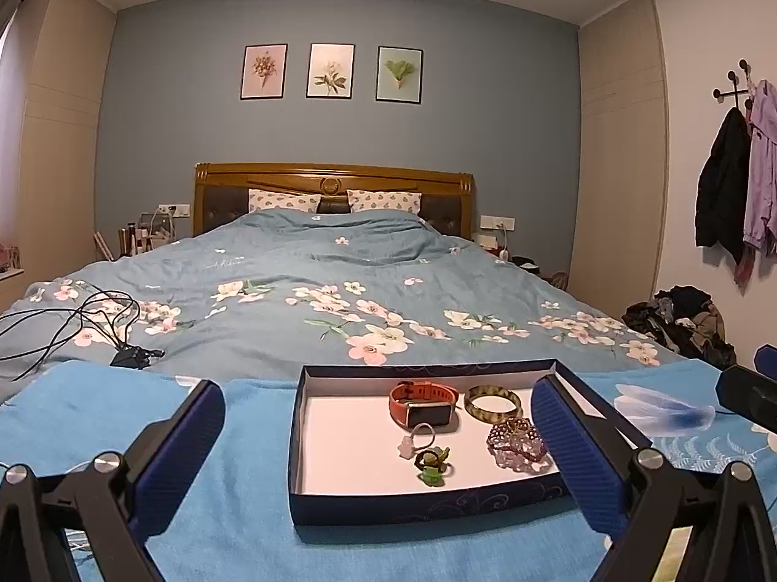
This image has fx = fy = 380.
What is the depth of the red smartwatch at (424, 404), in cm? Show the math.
Actual size ≈ 6.1 cm
Edges: (389, 404), (455, 404)
Size in pixels = 455 − 389 = 66 px
Distance = focal length × actual size / size in pixels = 380 × 6.1 / 66 = 35.1 cm
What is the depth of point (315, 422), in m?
0.33
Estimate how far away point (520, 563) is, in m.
0.17
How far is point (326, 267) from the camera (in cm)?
118.9
